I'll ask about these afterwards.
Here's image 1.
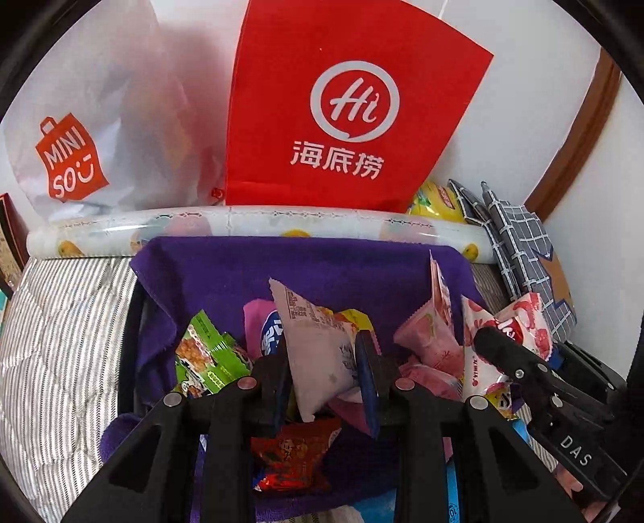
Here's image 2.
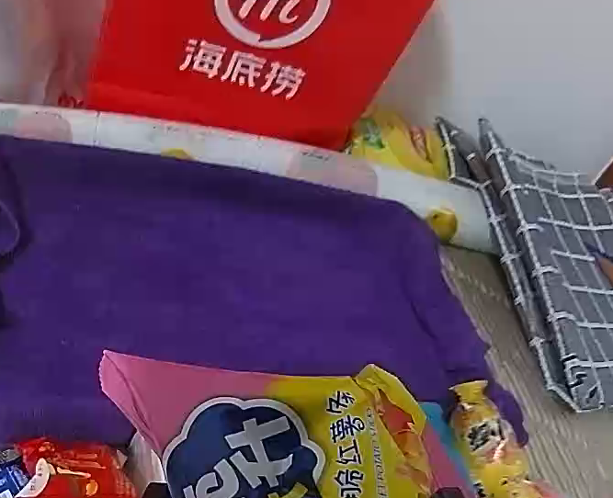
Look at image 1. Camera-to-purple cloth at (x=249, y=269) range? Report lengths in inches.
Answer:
8.5 inches.
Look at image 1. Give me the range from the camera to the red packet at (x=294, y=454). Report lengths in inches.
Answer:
4.0 inches.
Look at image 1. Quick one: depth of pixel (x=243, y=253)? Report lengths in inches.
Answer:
8.2 inches.
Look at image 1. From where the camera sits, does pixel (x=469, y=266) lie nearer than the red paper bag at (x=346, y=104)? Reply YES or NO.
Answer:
NO.
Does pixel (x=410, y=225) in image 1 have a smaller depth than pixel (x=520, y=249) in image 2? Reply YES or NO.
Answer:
YES.
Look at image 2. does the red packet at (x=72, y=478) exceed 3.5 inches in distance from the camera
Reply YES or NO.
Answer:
YES.
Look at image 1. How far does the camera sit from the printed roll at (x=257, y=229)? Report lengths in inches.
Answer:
8.2 inches.
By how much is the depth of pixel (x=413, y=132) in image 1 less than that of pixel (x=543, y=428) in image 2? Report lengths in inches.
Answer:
7.4 inches.
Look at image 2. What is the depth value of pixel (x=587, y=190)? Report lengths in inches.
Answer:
25.3 inches.
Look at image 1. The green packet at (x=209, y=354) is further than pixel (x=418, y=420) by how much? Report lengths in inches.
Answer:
1.8 inches.
